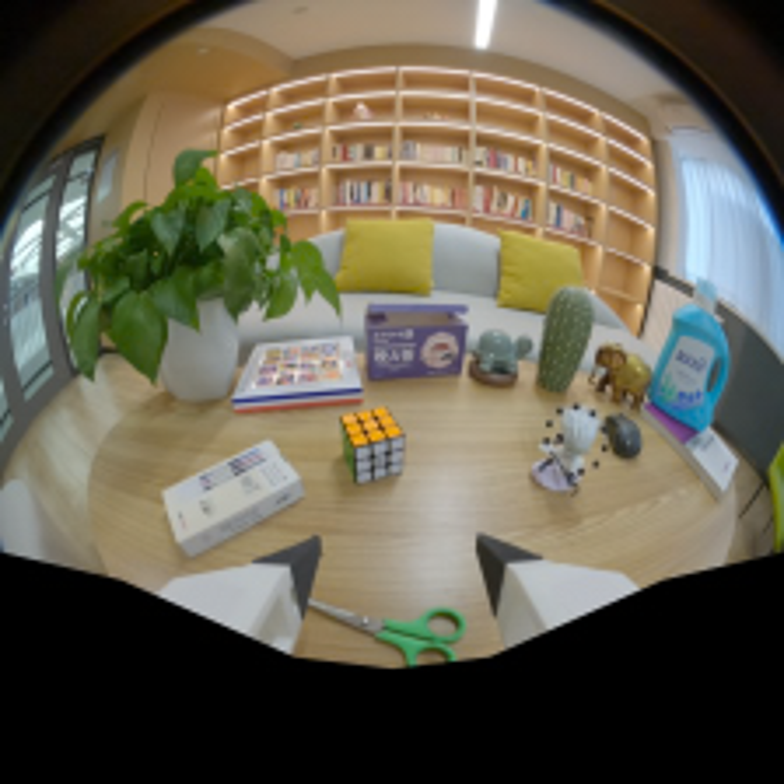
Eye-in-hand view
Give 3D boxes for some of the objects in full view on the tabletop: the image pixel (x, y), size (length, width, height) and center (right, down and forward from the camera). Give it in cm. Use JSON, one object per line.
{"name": "white box", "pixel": [239, 491], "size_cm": [14.2, 7.7, 2.7], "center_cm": [-16.0, 10.8, 25.8]}
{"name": "rubik's cube", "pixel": [372, 442], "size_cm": [5.9, 5.0, 5.5], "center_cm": [-2.2, 6.0, 31.5]}

